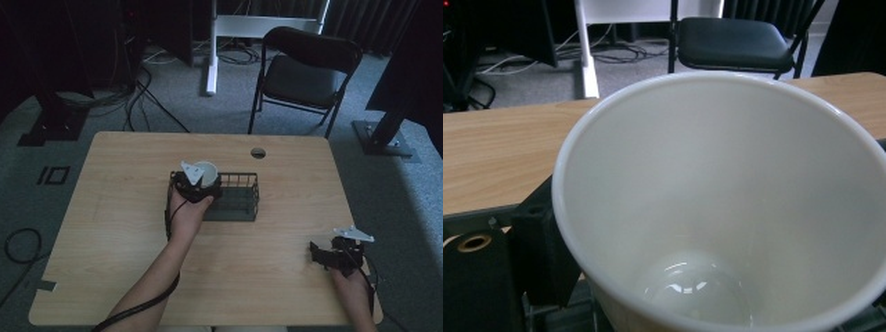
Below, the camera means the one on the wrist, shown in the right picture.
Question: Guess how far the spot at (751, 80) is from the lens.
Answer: I'd estimate 0.079 metres.

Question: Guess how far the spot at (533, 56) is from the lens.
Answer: I'd estimate 1.593 metres.

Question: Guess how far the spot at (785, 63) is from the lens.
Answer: I'd estimate 0.904 metres.

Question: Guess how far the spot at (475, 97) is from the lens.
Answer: I'd estimate 1.529 metres.

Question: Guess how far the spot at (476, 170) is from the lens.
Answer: I'd estimate 0.274 metres.

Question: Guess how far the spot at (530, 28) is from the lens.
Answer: I'd estimate 1.475 metres.

